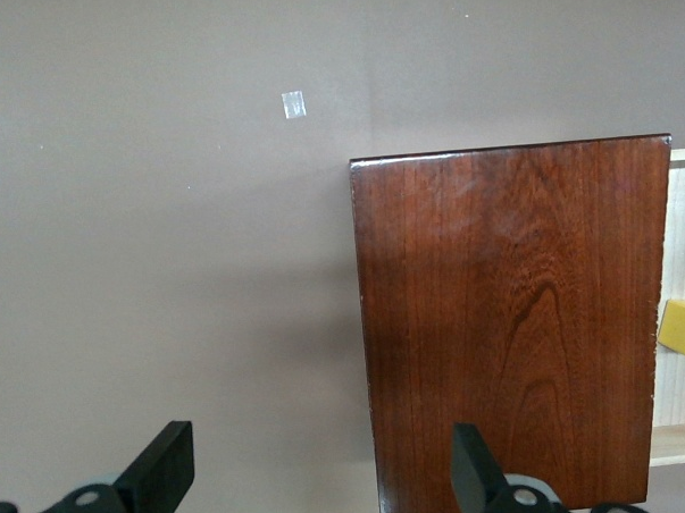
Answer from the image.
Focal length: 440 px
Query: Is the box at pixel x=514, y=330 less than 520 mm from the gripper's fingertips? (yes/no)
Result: yes
